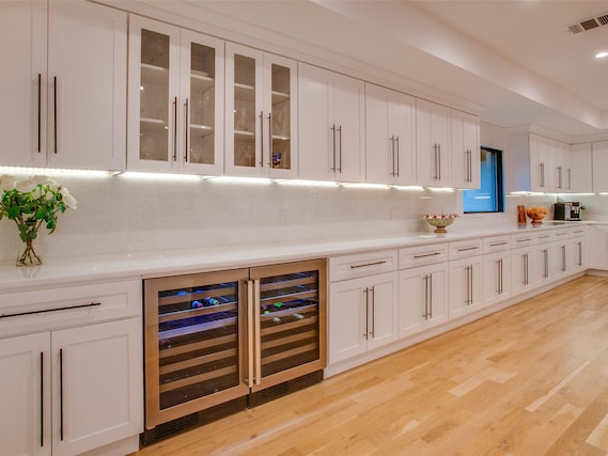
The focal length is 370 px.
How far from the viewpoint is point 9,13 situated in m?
1.73

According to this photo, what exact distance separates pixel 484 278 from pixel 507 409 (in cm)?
195

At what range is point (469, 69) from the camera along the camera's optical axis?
11.0 feet

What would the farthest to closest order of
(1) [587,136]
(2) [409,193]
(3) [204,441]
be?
(1) [587,136], (2) [409,193], (3) [204,441]

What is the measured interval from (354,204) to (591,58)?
294cm

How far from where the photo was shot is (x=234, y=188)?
9.08 feet

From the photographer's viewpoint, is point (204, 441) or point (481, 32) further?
point (481, 32)

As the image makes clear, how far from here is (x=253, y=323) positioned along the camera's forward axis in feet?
7.23

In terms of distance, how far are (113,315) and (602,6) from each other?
405cm

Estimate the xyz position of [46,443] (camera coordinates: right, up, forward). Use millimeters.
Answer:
(-1122, -940, 1569)

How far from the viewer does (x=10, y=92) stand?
1724 millimetres

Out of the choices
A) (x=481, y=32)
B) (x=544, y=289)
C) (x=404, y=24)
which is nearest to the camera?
(x=404, y=24)

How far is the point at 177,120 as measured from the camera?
2202 mm

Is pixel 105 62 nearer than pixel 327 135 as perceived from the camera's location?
Yes

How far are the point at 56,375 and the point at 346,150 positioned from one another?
247cm

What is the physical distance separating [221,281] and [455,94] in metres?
3.31

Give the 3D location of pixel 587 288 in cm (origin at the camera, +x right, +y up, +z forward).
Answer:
(419, -90, 562)

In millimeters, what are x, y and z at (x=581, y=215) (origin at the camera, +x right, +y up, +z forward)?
(5162, 238, 7052)

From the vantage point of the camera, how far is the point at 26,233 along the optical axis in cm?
181

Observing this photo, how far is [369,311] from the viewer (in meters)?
2.82

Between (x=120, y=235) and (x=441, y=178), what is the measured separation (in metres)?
3.18

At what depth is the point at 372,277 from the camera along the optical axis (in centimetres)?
283

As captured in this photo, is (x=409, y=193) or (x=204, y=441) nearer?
(x=204, y=441)
